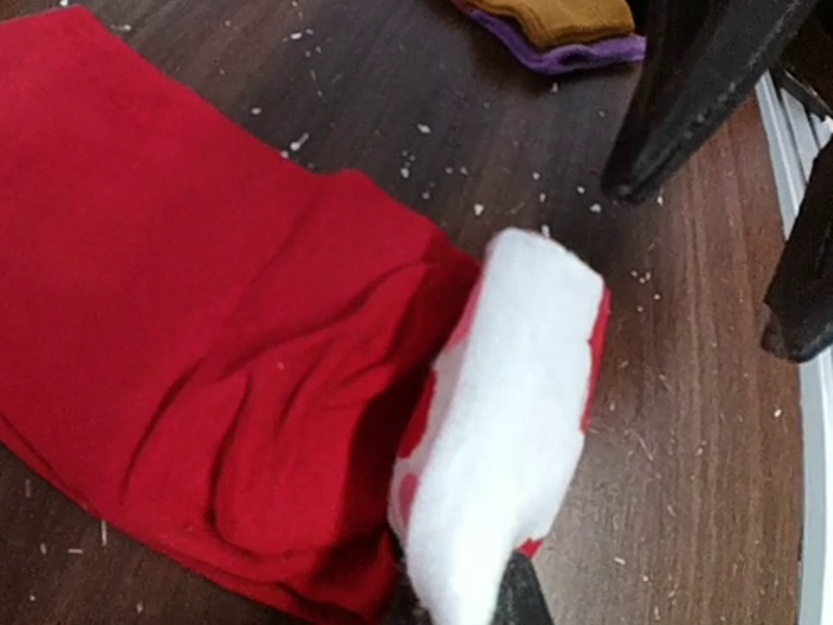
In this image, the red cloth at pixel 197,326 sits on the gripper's left.
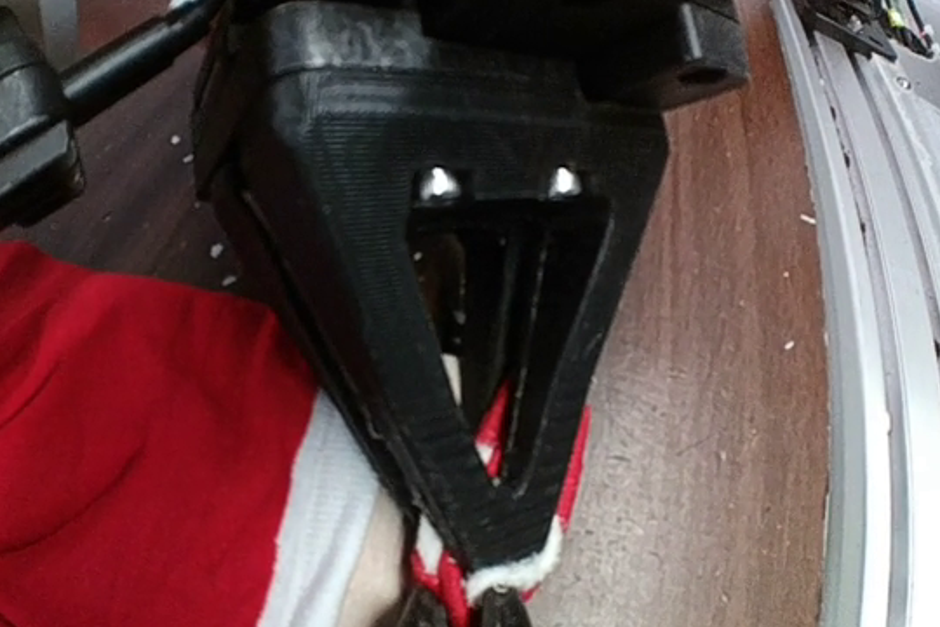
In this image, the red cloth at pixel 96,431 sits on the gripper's left.
